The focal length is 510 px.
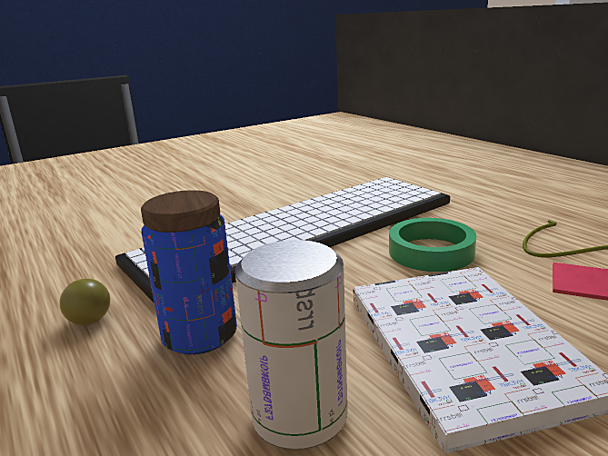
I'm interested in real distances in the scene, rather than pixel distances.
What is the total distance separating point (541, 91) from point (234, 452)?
872 millimetres

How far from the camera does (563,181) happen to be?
2.633 feet

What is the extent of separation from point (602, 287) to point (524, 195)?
285 mm

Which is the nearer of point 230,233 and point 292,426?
point 292,426

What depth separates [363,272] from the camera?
0.553 meters

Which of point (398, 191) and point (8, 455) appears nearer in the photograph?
point (8, 455)

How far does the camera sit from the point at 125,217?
75.2 centimetres

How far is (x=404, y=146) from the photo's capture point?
1.063m

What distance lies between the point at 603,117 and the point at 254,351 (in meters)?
0.808

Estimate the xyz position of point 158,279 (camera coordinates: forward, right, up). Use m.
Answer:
(0.408, -0.114, -0.040)

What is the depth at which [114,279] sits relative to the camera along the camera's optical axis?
57.3 cm

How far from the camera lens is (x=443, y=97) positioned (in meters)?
1.141

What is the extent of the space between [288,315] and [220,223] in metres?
0.146

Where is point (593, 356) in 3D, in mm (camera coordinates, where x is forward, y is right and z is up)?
(399, 230, -102)

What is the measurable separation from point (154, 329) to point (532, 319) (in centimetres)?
33.2

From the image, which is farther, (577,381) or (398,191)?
(398,191)

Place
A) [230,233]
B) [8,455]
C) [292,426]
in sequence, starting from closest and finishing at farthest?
[292,426] → [8,455] → [230,233]

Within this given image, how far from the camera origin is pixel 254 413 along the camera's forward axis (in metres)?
0.337

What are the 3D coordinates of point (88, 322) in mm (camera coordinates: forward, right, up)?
(477, -195, -86)

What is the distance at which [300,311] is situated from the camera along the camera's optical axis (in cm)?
29.0

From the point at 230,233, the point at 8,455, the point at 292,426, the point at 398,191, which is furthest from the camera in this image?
the point at 398,191

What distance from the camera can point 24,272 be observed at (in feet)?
1.977

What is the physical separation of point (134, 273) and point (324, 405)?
0.308 meters
